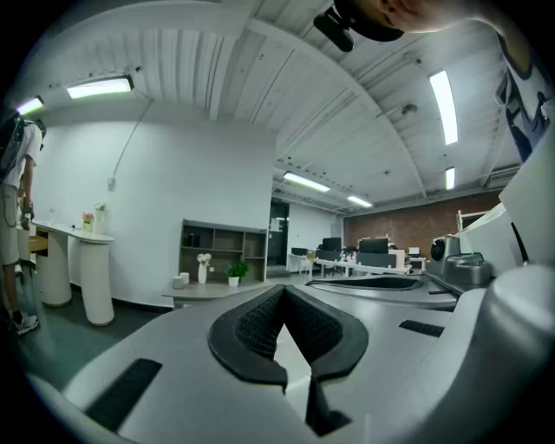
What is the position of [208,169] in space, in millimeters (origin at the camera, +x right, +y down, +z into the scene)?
(-838, -600, 1368)

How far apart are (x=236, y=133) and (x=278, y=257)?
155.00 inches

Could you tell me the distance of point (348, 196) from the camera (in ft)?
12.343

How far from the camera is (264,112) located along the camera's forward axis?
1.616m

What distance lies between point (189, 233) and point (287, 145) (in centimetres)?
223.6

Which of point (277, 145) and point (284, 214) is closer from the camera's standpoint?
point (277, 145)

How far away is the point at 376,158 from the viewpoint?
7.193ft

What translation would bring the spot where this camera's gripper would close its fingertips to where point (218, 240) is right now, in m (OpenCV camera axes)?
(-0.654, 0.159, 1.173)

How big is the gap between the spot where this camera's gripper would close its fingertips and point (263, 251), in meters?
1.404

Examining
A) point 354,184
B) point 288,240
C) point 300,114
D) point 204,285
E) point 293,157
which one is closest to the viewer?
point 204,285

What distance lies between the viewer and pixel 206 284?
1074mm

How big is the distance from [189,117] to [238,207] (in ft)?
4.801

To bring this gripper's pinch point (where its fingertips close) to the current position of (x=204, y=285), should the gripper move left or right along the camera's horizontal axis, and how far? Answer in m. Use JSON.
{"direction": "left", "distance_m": 0.696}

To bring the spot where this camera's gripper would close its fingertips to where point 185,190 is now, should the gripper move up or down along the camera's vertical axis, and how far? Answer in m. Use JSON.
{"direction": "up", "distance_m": 0.382}

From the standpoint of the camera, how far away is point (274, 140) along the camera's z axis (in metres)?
1.871

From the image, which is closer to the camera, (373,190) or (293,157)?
(293,157)

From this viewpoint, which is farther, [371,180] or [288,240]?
[288,240]

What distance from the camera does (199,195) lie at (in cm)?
129.2

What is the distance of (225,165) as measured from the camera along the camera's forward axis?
1468 mm

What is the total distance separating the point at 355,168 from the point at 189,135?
3.257 metres

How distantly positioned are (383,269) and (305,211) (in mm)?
3749

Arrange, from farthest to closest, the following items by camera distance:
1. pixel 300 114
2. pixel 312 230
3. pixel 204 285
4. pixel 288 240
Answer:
pixel 312 230, pixel 288 240, pixel 300 114, pixel 204 285

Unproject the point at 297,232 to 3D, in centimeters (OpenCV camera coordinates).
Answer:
(68.8, 47.4, 492.3)

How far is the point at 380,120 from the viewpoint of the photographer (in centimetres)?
136.1

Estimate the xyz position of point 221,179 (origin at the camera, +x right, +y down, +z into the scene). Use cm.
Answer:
(-68.7, -48.9, 142.7)

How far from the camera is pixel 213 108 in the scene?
1.272 metres

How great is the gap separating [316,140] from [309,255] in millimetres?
2908
